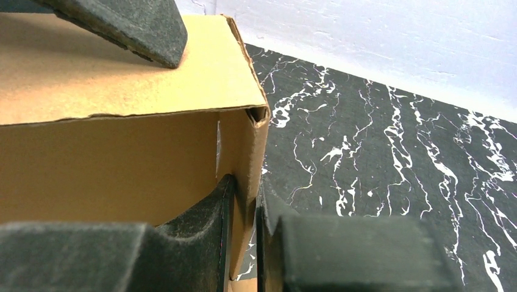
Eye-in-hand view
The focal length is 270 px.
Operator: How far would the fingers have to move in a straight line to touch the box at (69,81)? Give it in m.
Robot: 0.093
